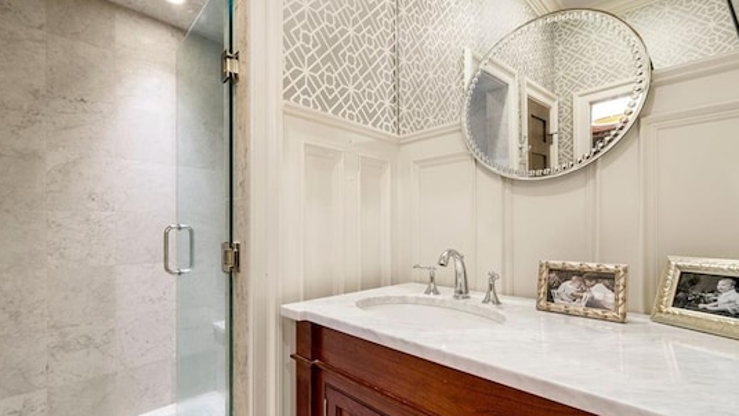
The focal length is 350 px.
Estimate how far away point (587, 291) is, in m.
0.944
